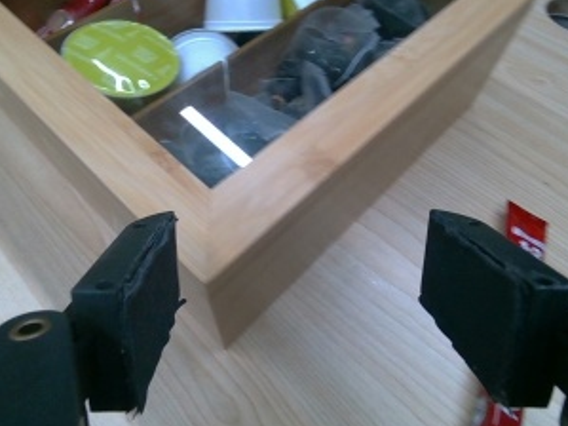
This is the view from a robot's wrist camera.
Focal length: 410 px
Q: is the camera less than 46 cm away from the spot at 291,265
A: Yes
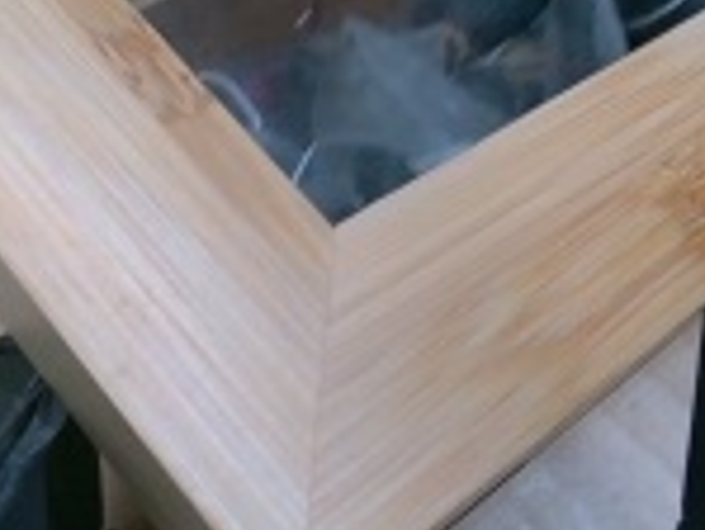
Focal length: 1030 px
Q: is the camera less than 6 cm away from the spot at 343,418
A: No
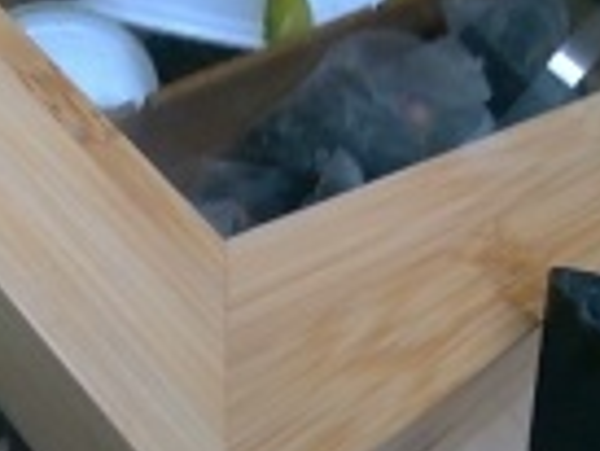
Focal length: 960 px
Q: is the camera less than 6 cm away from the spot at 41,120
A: No
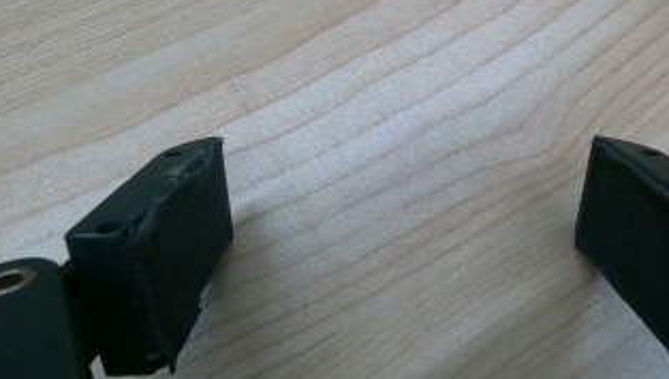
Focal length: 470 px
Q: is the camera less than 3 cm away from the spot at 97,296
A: No
